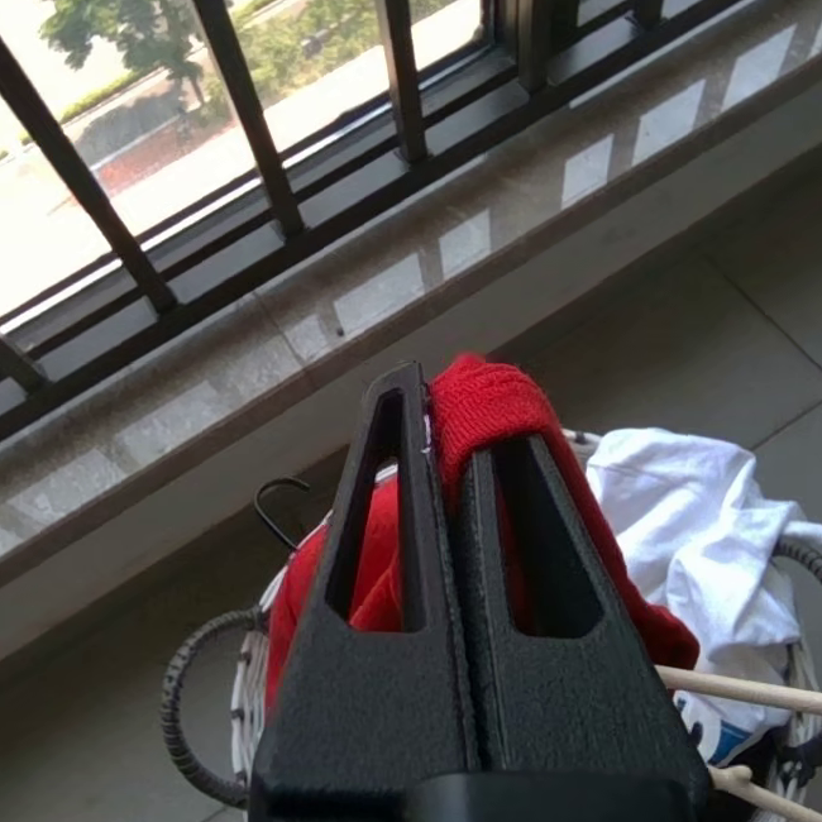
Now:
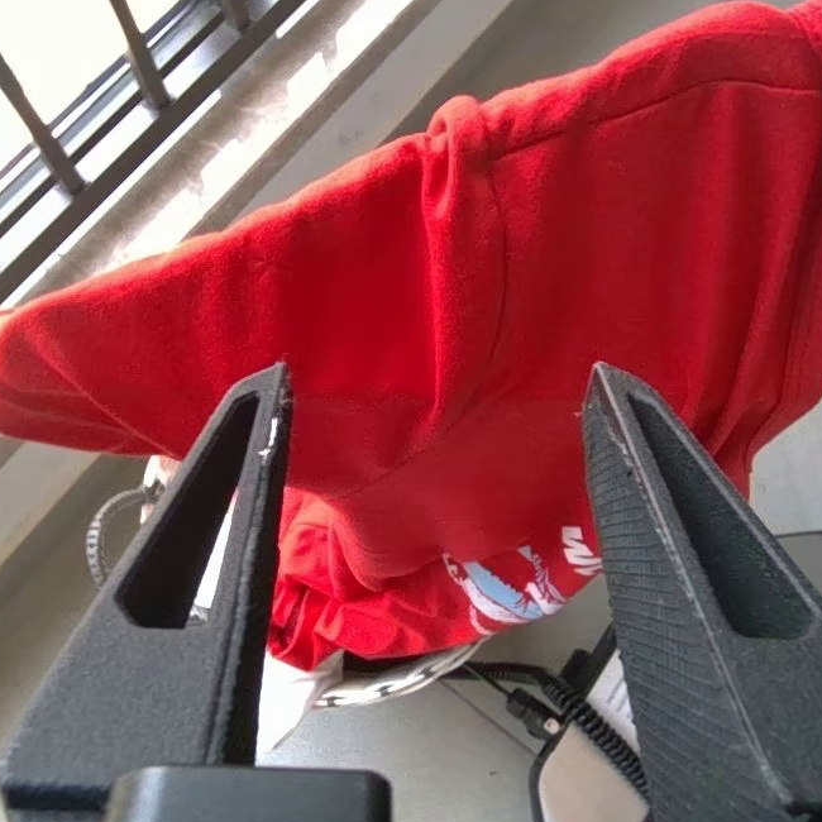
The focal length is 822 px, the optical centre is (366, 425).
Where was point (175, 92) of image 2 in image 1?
[435, 147]
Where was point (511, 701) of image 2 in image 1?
out of view
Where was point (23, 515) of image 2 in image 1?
[136, 556]
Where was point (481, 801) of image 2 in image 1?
out of view
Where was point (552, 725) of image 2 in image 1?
out of view
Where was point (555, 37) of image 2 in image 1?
out of view
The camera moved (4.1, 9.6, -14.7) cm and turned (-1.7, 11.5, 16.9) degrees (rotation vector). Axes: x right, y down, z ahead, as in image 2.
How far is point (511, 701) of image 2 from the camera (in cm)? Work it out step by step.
Match in image 1: out of view, so can't triangulate
Estimated depth ≈ 75.6 cm
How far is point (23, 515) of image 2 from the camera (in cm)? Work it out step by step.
Match in image 1: (136, 556)
Lens distortion: small
With the camera's turn undone = (136, 556) rotated by (1.7, -11.5, -16.9) degrees = (-1, 631)
Parallax in y = 631 − 515 = 116 px
Pixels from centre = 631 − 425 = 206 px
Depth = (focal length × move down − pixels from centre × move ahead) ÷ parallax = (822 × 9.6 − 206 × (-14.7)) ÷ 116 = (7891.2 − (-3028.2)) ÷ 116 = 10919.4 ÷ 116 = 94.1 cm
